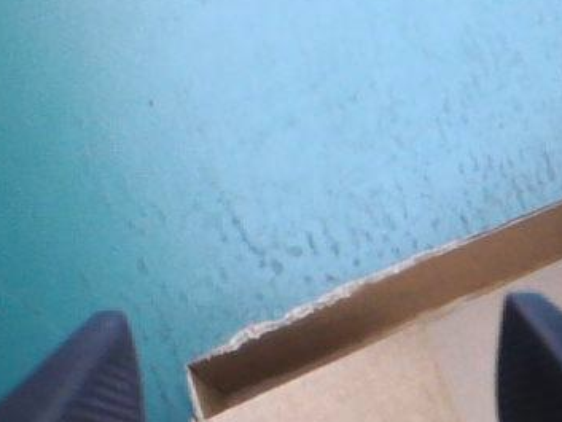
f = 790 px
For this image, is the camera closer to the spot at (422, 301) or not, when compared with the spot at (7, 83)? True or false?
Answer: True.
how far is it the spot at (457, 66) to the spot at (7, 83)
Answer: 8.4 inches.
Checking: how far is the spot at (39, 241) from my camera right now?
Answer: 14.2 inches.
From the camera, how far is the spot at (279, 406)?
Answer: 9.8 inches.
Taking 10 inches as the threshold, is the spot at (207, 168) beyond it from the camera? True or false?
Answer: True.
